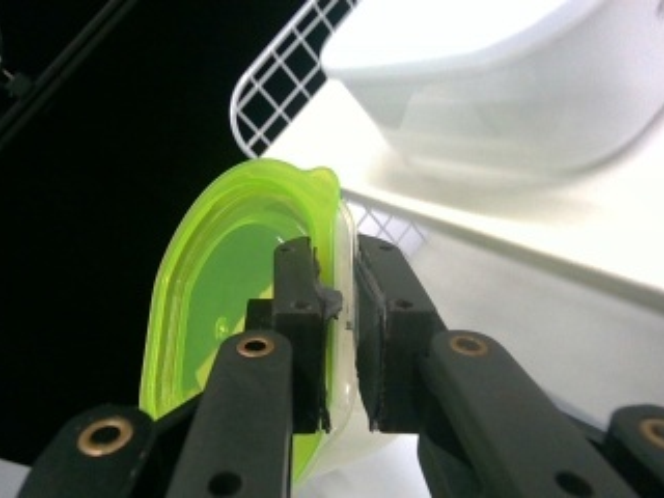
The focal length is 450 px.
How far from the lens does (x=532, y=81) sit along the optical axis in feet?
0.438

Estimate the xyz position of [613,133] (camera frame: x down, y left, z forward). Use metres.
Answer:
(-0.036, -0.087, 0.148)

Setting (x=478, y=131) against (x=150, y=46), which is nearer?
(x=478, y=131)

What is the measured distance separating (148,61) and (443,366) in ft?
3.727

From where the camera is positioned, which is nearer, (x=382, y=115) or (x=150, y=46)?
(x=382, y=115)

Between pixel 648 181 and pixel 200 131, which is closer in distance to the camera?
pixel 648 181

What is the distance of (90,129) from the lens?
99.1cm

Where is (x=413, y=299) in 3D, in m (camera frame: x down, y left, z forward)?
(0.009, -0.015, 0.085)

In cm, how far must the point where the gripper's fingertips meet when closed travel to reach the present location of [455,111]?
8.6

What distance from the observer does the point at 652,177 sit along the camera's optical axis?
0.475 feet

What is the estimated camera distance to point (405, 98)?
0.569 ft

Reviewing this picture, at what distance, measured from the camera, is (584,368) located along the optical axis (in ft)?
0.999

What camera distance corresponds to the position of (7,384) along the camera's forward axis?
1.062 m

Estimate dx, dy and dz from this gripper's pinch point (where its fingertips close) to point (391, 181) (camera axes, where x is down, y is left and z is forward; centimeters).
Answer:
(-4.0, -2.9, 11.3)

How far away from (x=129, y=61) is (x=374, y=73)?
101.7 cm

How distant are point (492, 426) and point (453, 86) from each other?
12.0 centimetres

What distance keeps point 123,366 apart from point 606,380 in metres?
1.196

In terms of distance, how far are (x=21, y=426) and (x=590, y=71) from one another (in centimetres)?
141.6

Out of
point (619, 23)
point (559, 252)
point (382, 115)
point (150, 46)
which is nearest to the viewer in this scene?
point (619, 23)

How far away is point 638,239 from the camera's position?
13.6 centimetres

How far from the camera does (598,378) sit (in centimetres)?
29.6

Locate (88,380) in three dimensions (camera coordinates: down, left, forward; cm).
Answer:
(35.6, 65.8, 116.1)

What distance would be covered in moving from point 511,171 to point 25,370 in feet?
4.185

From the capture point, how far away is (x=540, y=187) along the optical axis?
0.167 m

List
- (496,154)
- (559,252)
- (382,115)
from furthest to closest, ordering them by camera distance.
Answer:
(382,115), (496,154), (559,252)

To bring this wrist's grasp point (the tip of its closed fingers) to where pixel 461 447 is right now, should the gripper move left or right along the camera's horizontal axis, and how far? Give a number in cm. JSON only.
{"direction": "right", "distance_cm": 1.9}

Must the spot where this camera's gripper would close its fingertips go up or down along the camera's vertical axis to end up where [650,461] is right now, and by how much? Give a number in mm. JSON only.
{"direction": "down", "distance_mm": 18}
